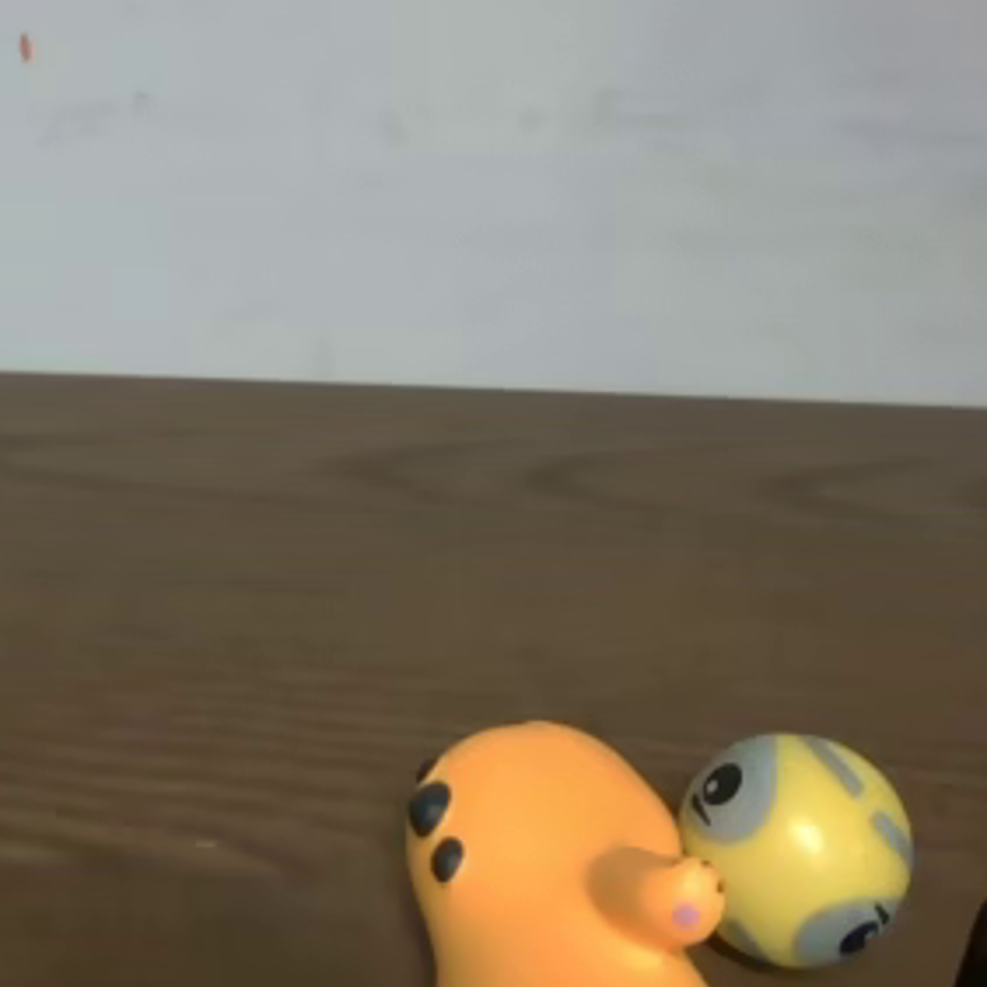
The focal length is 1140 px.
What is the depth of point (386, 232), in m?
0.570
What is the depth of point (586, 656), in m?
0.411
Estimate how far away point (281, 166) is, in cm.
55.4
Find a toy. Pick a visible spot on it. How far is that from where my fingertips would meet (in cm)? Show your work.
Where the fingertips would meet: at (387, 965), depth ≈ 9.5 cm
Toy: at (792, 810), depth ≈ 28.1 cm
Ahead = object depth − fingertip depth = 28.1 − 9.5 = 18.6 cm
Right of the fingertips ≈ 9.8 cm
Down from the fingertips ≈ 2.7 cm
Distance = √(ahead² + right² + down²) = √(18.6² + 9.8² + 2.7²) = 21.2 cm
